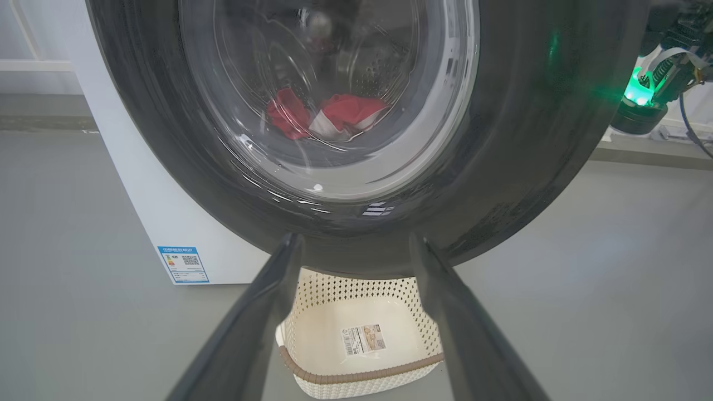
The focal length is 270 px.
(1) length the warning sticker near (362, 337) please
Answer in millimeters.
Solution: It comes to about 74mm.
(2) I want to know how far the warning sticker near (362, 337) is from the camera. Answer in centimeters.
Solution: Roughly 51.5cm.
